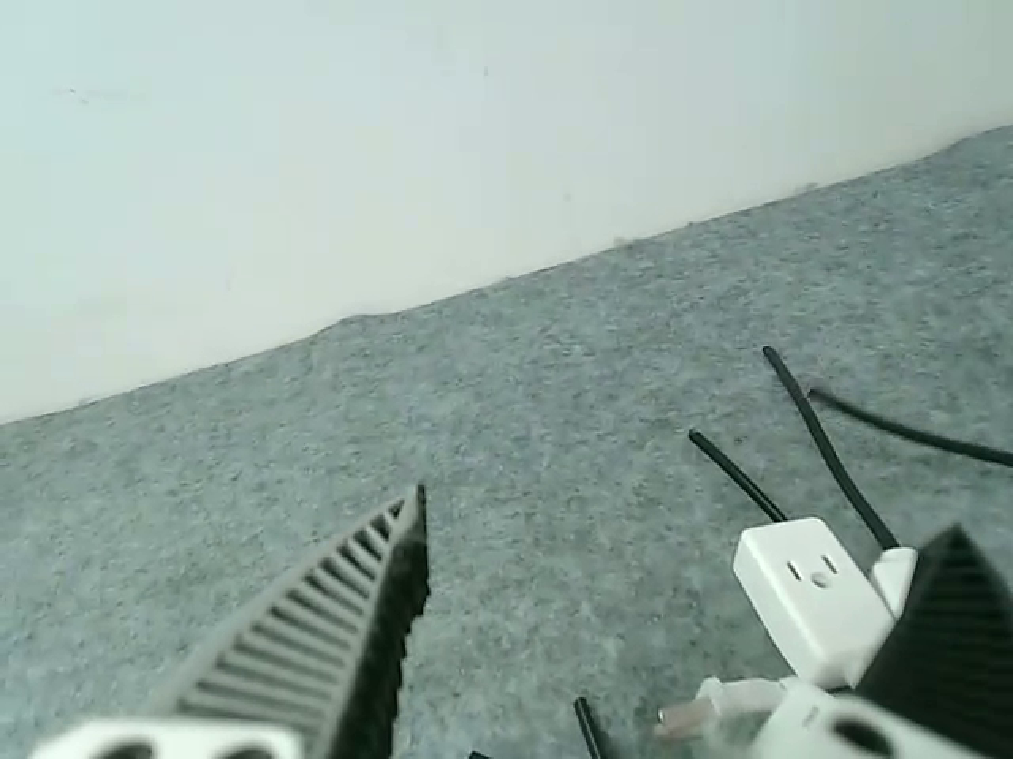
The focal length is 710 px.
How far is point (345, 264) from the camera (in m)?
0.45
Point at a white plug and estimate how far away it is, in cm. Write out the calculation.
Location: (825, 615)
Edge pixels: (767, 630), (857, 566)
Size in the image = sqrt((857 - 767)^2 + (630 - 566)^2) = 110 px
Real size: about 3.3 cm
Distance = focal length * real size / size in the image = 710 * 3.3 / 110 = 21.3 cm
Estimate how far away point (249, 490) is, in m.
0.36
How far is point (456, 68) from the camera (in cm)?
39.2
